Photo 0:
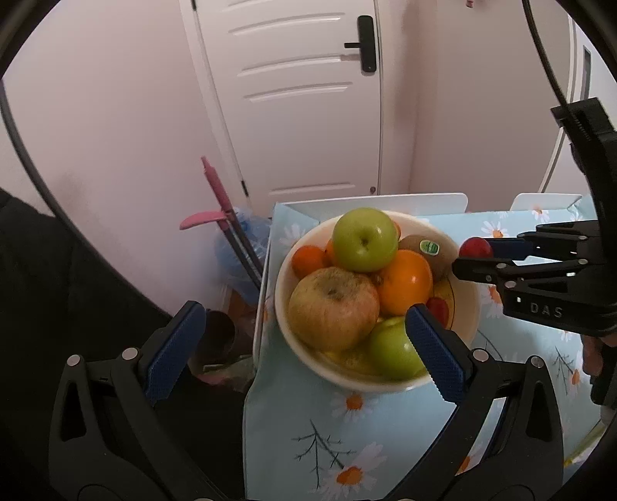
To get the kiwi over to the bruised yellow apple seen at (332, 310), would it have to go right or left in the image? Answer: left
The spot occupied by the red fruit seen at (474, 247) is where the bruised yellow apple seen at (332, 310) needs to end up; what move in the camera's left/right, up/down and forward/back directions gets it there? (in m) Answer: 0.113 right, then 0.042 up, then 0.006 back
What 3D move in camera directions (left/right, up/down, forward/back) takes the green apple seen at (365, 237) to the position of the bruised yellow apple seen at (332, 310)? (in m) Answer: 0.025 left, then 0.050 down, then 0.013 back
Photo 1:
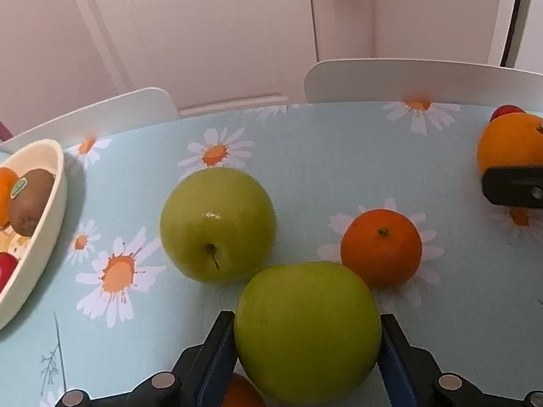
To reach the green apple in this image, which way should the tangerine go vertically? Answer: down
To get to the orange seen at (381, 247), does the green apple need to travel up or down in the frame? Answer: up
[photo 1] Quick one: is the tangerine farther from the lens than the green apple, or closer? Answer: farther
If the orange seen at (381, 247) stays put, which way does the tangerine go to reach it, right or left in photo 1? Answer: left
